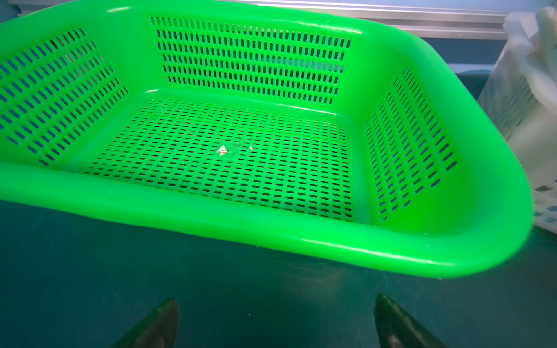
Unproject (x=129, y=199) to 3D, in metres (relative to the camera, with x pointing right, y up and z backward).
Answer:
(-0.068, -0.007, -0.090)

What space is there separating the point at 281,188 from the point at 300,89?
0.473 ft

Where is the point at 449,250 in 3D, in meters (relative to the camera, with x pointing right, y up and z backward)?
(0.074, -0.027, -0.083)

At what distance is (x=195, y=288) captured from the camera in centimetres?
14.3

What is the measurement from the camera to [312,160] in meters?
0.229

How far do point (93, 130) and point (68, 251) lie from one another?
0.446ft

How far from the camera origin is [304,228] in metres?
0.088

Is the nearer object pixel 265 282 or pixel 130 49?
pixel 265 282

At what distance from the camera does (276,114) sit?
0.274m

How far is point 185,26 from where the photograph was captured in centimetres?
23.8

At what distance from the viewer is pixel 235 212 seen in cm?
9.0

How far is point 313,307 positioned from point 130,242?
0.153 m

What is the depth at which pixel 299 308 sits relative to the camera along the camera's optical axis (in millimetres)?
140

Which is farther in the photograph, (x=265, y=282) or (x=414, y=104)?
(x=414, y=104)

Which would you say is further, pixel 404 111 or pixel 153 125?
pixel 153 125

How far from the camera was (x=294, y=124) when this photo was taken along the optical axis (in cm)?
26.3

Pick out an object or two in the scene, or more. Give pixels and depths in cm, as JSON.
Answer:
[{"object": "empty green basket", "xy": [271, 228], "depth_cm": 8.8}]

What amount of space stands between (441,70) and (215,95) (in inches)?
10.26
